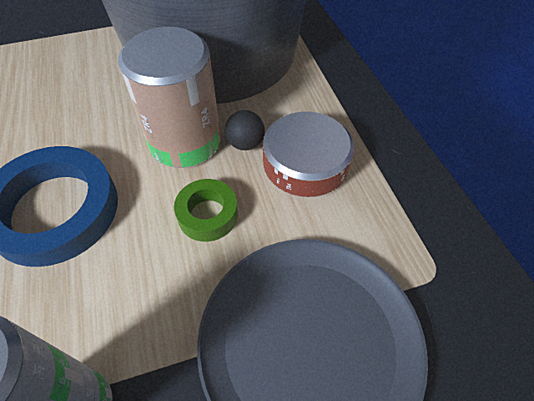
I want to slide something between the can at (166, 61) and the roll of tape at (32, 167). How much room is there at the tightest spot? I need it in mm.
45
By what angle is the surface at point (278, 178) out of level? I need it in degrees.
90
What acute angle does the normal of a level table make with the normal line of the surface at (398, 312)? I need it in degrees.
26
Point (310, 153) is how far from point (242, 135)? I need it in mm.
68
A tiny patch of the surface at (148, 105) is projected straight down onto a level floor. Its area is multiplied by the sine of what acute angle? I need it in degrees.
0
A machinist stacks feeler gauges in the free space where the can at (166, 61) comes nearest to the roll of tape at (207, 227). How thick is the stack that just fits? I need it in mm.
30
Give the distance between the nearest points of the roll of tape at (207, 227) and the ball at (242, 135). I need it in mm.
45
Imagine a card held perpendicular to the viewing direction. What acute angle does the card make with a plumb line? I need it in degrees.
56
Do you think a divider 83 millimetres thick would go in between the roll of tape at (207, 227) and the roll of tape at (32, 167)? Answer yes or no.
no
